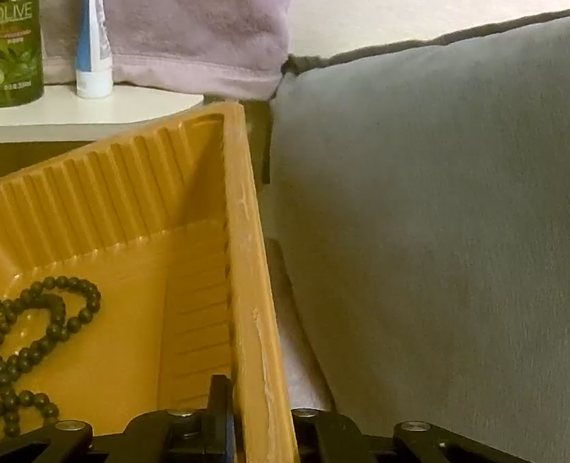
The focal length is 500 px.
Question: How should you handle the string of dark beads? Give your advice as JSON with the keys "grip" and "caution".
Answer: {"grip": "pinch a few beads gently and lift slowly", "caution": "avoid tugging hard or snagging it, as the string could break"}

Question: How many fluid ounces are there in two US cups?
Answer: Two US cups hold 16 US fluid ounces.

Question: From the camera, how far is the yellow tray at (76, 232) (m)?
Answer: 0.285 metres

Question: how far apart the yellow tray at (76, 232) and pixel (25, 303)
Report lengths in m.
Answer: 0.053 metres

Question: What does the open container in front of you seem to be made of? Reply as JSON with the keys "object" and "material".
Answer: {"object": "open container", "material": "plastic"}

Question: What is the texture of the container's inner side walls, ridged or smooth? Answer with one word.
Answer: Ridged

